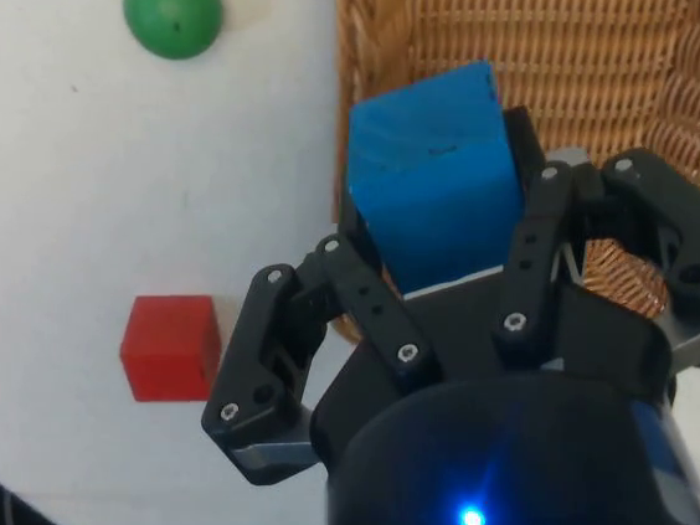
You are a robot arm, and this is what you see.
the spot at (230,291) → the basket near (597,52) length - 26.1 cm
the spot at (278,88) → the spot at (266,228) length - 9.4 cm
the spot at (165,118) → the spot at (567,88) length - 20.9 cm
